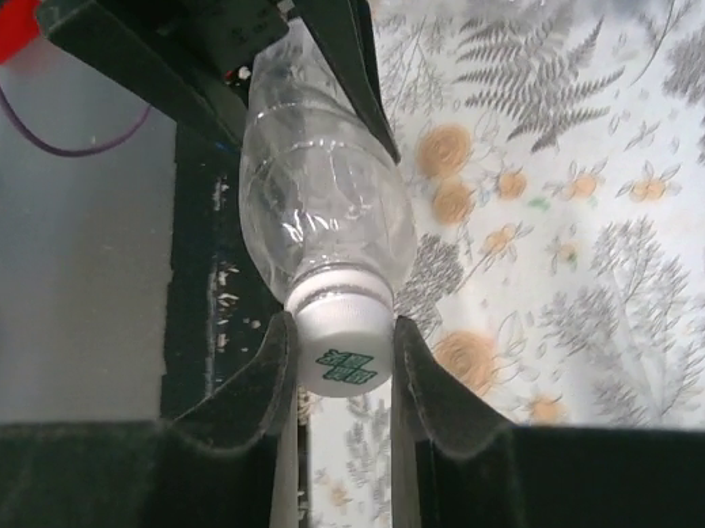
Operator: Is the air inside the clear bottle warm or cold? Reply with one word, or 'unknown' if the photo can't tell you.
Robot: Unknown
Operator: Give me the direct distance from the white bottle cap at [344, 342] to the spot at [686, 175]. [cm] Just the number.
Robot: 24.3
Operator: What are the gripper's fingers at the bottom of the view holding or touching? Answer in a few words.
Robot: The capped end of a clear plastic bottle
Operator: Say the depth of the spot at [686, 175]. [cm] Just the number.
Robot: 28.4
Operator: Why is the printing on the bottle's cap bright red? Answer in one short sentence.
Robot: The printing on the cap is green, not red.
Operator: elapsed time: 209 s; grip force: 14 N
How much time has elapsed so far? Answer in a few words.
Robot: 209 s
